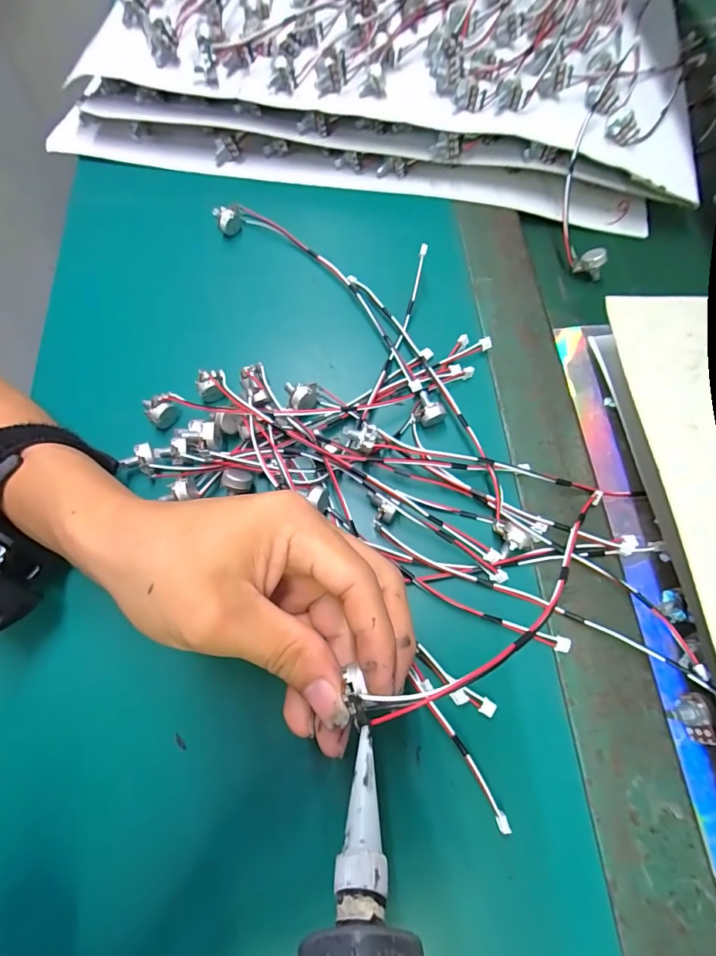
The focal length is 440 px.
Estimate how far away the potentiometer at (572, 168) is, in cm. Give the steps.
Endpoints: (634, 42), (574, 272)
True span ≈ 17.3 cm
Span in pixels = sqrt((634 - 574)^2 + (272 - 42)^2) = 238 px
Distance = focal length * true span / span in pixels = 440 * 17.3 / 238 = 32.0 cm
